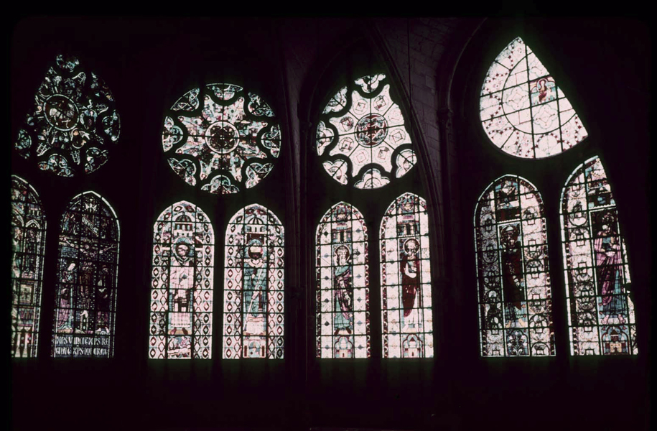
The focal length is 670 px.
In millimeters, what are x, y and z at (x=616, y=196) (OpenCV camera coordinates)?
(3922, -259, 9062)

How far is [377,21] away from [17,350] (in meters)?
8.66

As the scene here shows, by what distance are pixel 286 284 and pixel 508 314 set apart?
444 cm

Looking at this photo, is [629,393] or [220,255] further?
[220,255]

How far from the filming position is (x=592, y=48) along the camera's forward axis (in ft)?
27.9

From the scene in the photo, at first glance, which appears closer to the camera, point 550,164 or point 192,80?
point 550,164

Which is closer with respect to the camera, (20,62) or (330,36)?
(20,62)

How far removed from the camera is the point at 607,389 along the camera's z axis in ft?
35.9

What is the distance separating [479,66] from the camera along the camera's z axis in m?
13.7

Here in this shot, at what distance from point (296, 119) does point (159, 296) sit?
4631mm

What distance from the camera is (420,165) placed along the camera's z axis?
512 inches

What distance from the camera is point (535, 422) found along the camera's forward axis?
1151cm

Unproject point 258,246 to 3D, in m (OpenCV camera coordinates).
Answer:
(-1.49, 0.66, 14.11)

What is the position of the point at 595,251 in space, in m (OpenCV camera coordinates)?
(4.68, 0.62, 11.65)

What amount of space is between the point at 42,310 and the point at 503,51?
33.3ft

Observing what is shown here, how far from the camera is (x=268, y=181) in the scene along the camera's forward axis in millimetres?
14469

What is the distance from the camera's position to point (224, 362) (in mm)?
13359

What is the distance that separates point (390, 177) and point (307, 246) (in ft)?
7.57

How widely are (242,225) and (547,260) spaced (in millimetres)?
6207

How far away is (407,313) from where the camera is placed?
523 inches

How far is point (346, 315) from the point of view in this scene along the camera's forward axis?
45.0ft
